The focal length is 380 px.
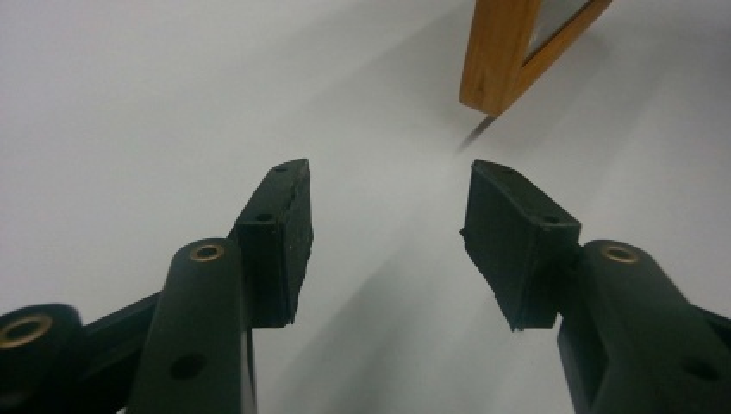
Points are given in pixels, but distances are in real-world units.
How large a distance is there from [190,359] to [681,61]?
13.34 inches

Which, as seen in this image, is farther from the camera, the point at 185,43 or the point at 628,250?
the point at 185,43

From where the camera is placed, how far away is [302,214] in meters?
0.10

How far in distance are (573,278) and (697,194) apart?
156mm

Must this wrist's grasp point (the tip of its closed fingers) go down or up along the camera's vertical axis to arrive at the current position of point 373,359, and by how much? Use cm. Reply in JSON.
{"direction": "down", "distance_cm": 5.4}

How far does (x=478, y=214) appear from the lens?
4.01 inches

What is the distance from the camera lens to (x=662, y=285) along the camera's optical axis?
0.07m

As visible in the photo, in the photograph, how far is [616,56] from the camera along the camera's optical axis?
255mm

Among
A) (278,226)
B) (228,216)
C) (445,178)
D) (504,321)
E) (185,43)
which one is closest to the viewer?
(278,226)

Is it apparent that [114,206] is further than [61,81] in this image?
No

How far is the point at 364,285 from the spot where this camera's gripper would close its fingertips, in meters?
0.04

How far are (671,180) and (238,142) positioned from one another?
211 mm

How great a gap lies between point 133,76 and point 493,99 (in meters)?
0.19

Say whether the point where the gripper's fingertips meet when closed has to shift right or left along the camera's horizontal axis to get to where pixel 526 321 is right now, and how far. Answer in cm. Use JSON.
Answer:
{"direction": "right", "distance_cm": 3.2}

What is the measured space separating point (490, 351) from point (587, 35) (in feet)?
0.84

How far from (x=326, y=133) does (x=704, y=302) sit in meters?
0.17

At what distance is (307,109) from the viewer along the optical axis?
19.7 centimetres

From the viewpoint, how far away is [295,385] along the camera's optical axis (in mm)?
114

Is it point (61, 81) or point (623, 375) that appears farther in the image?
point (61, 81)

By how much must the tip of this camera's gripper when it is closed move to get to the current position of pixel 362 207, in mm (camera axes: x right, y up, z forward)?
(-6, -5, 51)

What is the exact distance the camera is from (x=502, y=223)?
8.9 centimetres

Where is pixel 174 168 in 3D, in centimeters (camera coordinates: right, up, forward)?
(-8.5, 1.7, 16.5)

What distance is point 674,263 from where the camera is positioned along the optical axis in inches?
5.97

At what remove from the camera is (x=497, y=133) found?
0.20 metres

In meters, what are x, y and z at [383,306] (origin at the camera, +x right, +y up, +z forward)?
(0.006, -0.035, 0.132)

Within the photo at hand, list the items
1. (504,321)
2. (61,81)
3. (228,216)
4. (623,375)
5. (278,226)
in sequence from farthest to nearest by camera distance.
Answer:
1. (61,81)
2. (228,216)
3. (504,321)
4. (278,226)
5. (623,375)

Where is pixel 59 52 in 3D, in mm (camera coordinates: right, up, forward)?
(-177, 89, 214)
